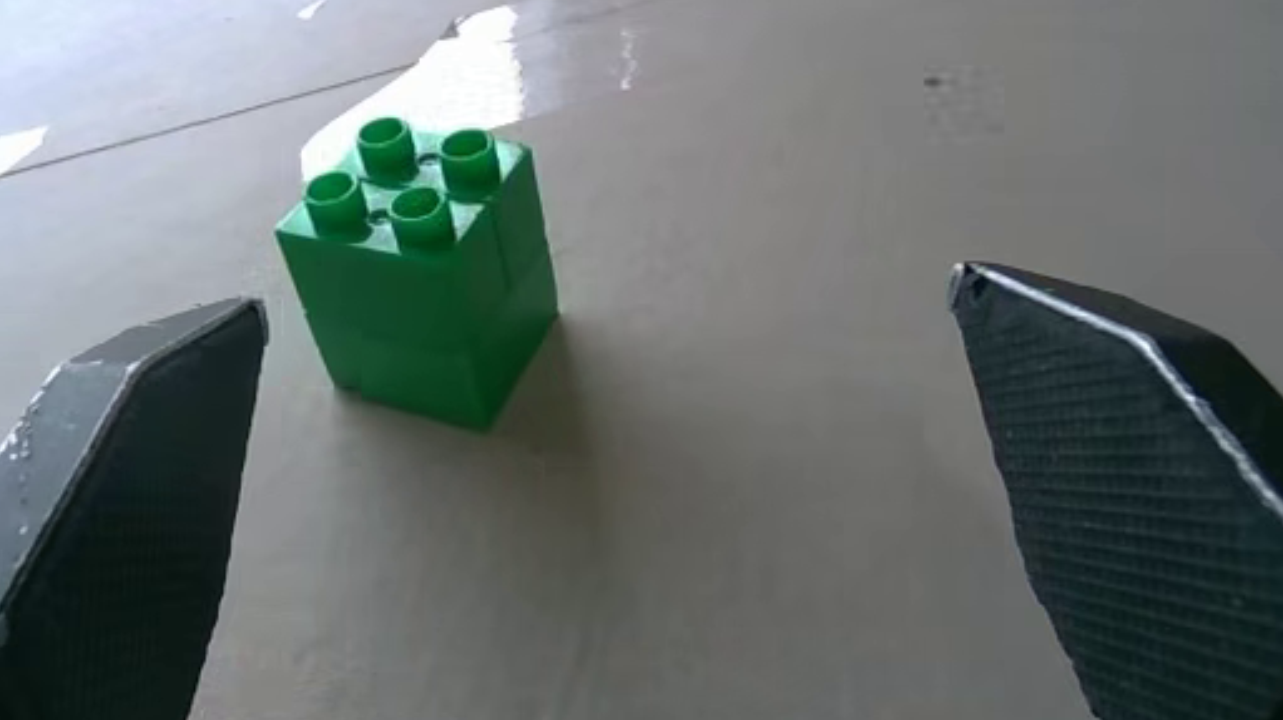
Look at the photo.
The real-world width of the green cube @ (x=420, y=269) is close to 5.0 cm.
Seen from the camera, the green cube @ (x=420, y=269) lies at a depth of 14.5 cm.
